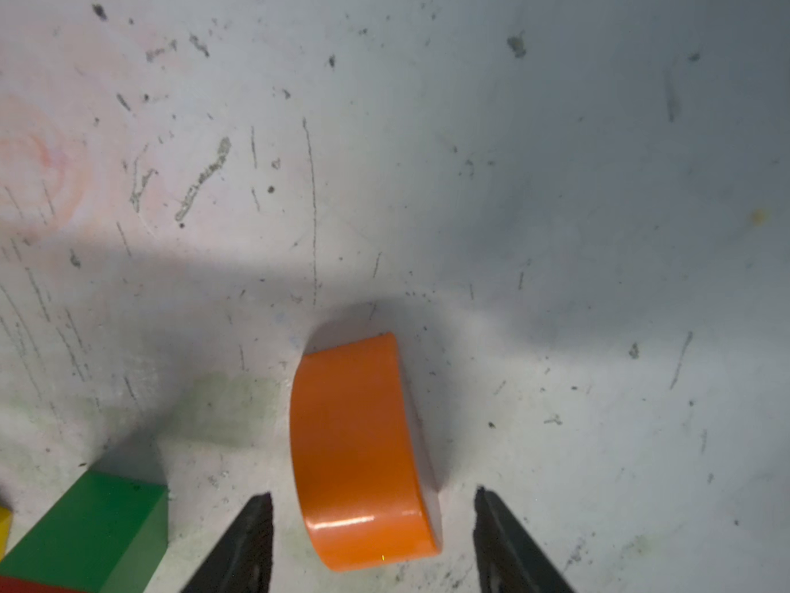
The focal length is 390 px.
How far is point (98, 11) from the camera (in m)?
0.104
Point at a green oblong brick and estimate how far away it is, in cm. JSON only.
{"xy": [96, 546], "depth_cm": 12.5}
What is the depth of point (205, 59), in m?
0.106
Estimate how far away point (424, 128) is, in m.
0.108
